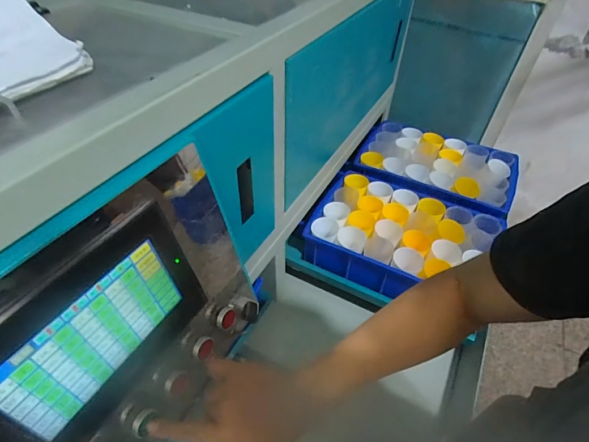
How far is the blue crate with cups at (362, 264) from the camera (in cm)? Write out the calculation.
Edges: (336, 175), (409, 288)
Physical size ≈ 31.5 cm
Size in the image = √((409 - 336)² + (288 - 175)²) = 135 px
Focal length ≈ 350 px
Distance from the camera = focal length × physical size / size in the image = 350 × 31.5 / 135 = 81.7 cm
